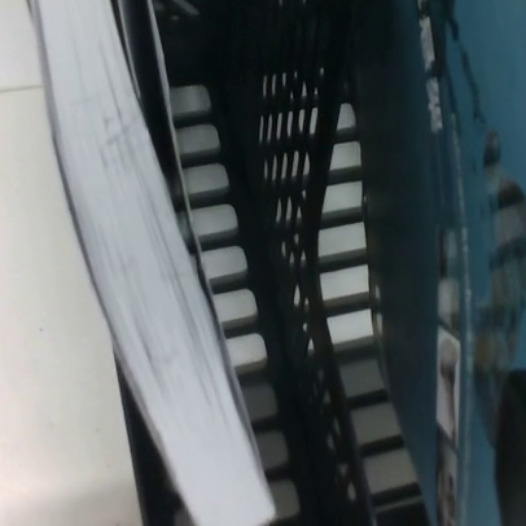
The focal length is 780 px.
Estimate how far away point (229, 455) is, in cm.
15.3
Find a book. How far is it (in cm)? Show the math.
Location: (172, 356)
Endpoints: (78, 233), (172, 204)
Apparent size = √((172 - 78)² + (233 - 204)²) = 98 px
Actual size ≈ 2.0 cm
Depth = focal length · actual size / apparent size = 780 · 2.0 / 98 = 15.9 cm
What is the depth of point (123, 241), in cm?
15.8
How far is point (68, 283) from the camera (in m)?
0.430
